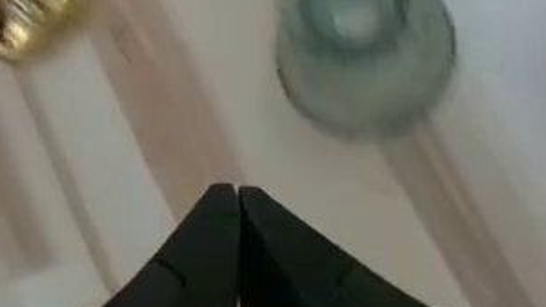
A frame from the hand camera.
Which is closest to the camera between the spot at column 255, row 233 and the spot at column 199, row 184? Between the spot at column 255, row 233 and the spot at column 199, row 184, the one closer to the camera is the spot at column 255, row 233.
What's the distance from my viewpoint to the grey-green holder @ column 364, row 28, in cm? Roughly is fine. The picture puts the grey-green holder @ column 364, row 28 at a depth of 23 cm.
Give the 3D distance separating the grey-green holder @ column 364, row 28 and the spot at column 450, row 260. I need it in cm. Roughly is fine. Going straight from the grey-green holder @ column 364, row 28 to the spot at column 450, row 260 covers 9 cm.
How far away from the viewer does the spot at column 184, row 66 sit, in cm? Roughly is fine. The picture puts the spot at column 184, row 66 at a depth of 25 cm.
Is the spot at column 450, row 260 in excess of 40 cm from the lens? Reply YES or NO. NO
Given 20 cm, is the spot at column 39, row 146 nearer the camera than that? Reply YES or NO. NO
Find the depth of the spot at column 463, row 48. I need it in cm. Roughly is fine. The distance between the lens and the spot at column 463, row 48 is 23 cm.
